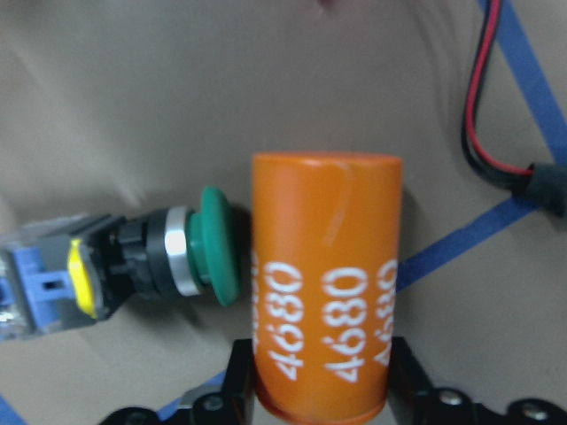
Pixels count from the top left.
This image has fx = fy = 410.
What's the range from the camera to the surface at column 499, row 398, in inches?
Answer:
Roughly 7 in
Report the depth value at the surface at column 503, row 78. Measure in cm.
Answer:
Roughly 15 cm
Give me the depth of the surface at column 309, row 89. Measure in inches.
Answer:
Roughly 6 in
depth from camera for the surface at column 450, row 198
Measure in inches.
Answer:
Roughly 6 in
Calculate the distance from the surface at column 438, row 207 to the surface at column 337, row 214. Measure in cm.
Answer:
Roughly 6 cm
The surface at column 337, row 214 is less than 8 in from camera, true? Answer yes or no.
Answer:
Yes
